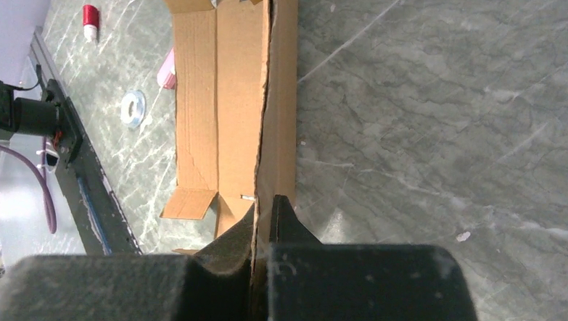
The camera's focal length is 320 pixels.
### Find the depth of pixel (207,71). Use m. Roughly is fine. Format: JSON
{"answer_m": 0.30}

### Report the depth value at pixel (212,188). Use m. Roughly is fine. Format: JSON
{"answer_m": 0.30}

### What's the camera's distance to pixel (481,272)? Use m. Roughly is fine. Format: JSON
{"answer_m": 0.18}

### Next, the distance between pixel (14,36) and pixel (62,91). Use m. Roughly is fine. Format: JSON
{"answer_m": 0.25}

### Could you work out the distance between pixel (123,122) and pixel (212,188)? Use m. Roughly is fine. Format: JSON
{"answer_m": 0.21}

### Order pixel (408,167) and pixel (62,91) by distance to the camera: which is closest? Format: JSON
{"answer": "pixel (408,167)"}

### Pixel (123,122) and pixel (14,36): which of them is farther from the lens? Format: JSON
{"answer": "pixel (14,36)"}

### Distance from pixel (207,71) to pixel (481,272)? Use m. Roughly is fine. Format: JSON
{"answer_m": 0.26}

